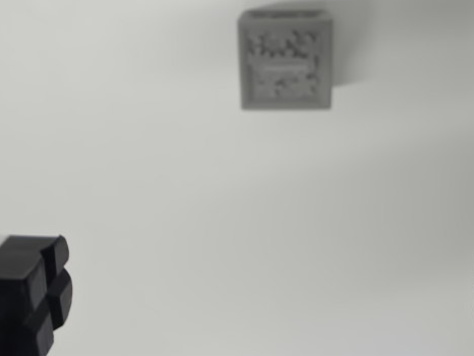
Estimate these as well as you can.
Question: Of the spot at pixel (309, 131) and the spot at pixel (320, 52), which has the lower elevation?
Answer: spot at pixel (309, 131)

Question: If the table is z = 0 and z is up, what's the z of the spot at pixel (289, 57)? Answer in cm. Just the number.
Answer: 5.2

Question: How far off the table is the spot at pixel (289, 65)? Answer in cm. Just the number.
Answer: 5.3

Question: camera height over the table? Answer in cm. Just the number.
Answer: 34.8

